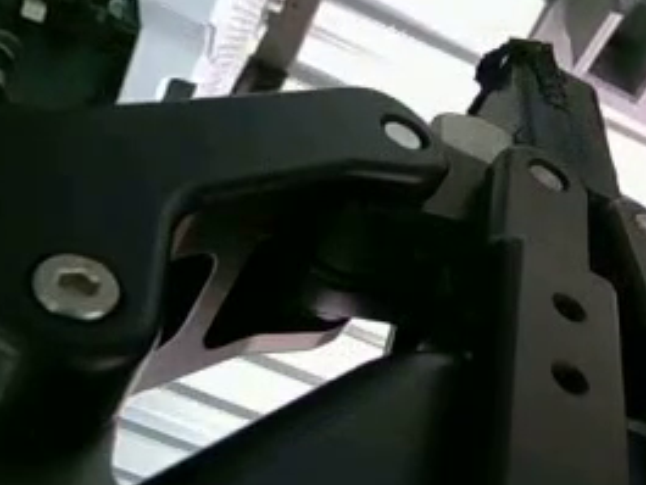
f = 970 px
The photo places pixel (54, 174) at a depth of 8.9 centimetres.
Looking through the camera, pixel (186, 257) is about 10.0 centimetres away.
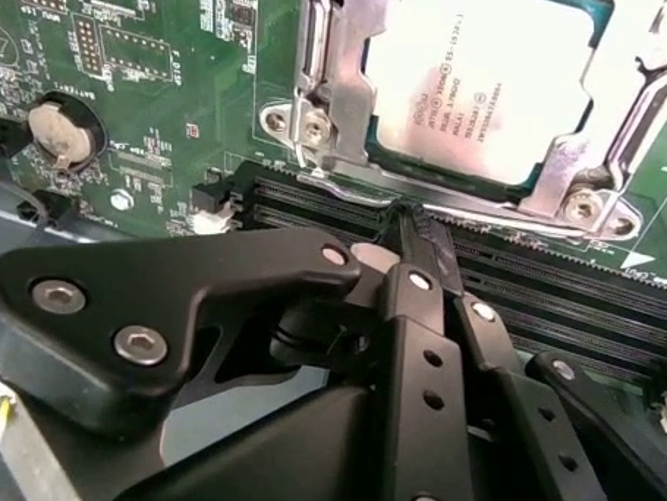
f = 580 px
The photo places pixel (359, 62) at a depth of 13.4 centimetres.
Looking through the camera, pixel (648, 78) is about 11.7 centimetres away.
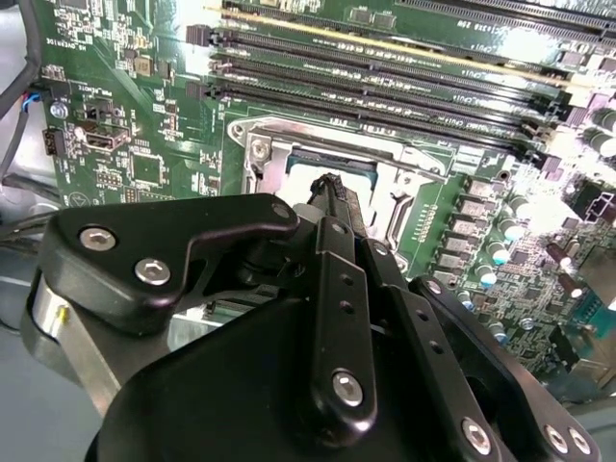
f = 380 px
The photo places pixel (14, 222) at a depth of 23.2 centimetres.
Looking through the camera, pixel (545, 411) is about 8.7 centimetres away.
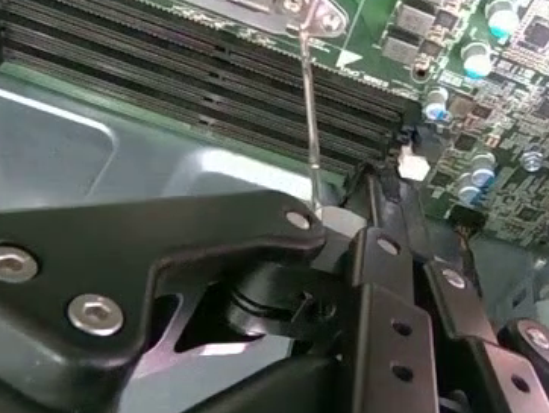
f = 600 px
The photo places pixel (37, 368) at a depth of 7.1 centimetres.
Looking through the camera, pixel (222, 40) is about 19.7 centimetres away.
